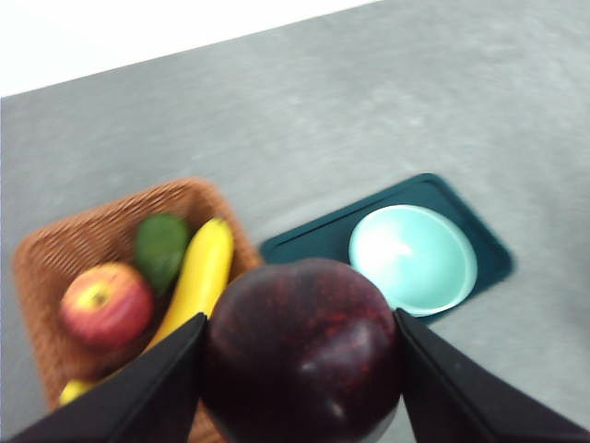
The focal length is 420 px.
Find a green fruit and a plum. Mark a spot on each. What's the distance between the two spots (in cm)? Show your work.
Green fruit: pixel (161, 247), depth ~ 39.1 cm
Plum: pixel (303, 351), depth ~ 9.9 cm
Offset in the image plane ~ 13.1 cm
Depth offset = 39.1 - 9.9 = 29.2 cm
Straight-line distance = sqrt(offset in the image plane**2 + depth offset**2) = sqrt(13.1**2 + 29.2**2) = 32.0 cm
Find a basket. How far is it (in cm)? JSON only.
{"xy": [55, 268], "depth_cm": 39.5}
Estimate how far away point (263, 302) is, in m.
0.108
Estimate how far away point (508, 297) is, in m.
0.472
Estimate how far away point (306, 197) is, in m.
0.519
